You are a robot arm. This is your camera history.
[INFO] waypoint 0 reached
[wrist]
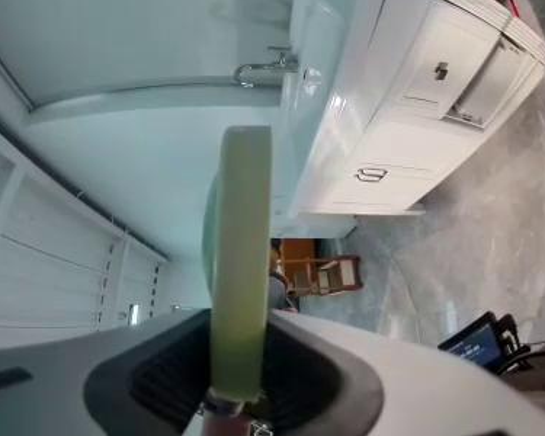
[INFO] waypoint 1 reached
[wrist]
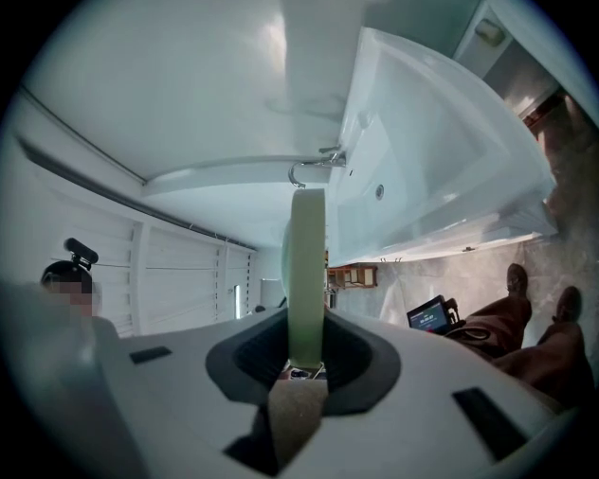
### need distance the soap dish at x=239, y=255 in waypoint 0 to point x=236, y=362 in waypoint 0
0.05 m

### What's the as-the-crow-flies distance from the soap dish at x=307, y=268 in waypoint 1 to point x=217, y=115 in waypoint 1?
0.85 m

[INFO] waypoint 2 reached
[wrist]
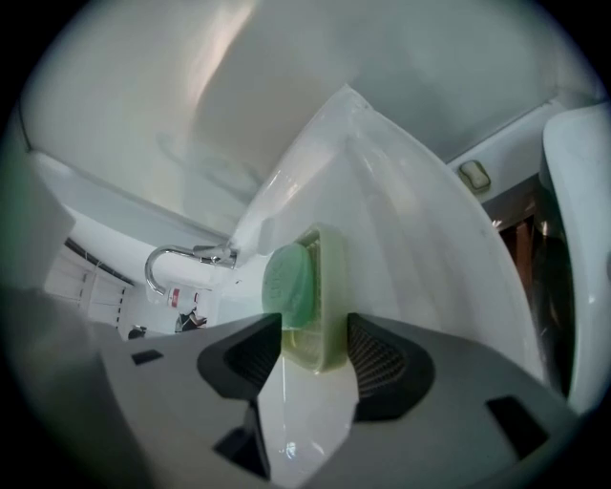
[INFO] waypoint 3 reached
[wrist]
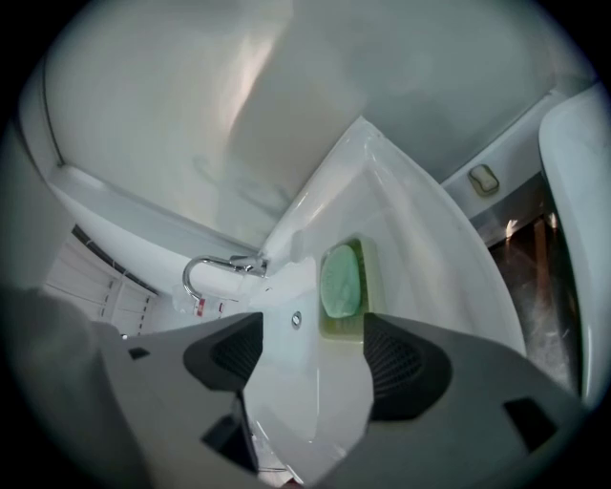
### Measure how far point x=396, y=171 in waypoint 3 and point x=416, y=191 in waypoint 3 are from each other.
0.05 m

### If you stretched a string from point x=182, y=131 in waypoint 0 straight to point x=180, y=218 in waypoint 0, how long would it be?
1.49 m

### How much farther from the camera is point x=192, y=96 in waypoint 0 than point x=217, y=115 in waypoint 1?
0.50 m

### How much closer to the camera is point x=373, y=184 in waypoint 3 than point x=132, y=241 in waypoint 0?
2.69 m

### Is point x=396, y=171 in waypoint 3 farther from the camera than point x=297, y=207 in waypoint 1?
Yes

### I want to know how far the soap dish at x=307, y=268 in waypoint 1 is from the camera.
0.09 m

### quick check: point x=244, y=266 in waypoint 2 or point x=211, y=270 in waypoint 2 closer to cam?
Point x=244, y=266 in waypoint 2

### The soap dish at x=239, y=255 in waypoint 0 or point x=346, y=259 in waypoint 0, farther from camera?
Point x=346, y=259 in waypoint 0

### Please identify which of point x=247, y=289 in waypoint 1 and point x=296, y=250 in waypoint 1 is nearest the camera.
Point x=296, y=250 in waypoint 1

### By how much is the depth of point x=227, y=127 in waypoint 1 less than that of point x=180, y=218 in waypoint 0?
1.84 m

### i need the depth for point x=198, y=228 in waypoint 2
0.60 m

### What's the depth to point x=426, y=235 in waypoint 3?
0.11 m

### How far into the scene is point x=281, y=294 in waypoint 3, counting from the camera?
0.50 m

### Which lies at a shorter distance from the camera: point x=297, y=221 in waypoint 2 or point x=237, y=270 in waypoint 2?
Point x=297, y=221 in waypoint 2

